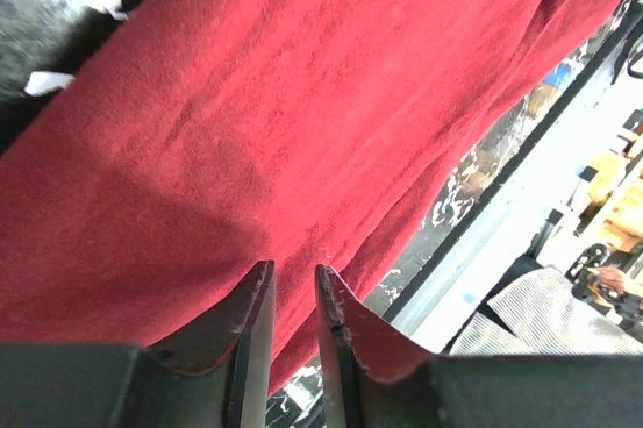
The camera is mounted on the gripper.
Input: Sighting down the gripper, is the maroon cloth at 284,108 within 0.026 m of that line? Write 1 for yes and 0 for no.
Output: 0
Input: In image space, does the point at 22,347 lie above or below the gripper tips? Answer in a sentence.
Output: The point at 22,347 appears below the gripper tips in the camera image.
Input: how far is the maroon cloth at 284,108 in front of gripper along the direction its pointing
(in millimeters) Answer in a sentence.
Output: In the gripper's forward direction, the gap from the tips to the maroon cloth at 284,108 measures 20 mm.
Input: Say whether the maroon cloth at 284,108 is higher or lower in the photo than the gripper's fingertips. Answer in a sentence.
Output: In the photo, the maroon cloth at 284,108 appears higher than the gripper's fingertips.
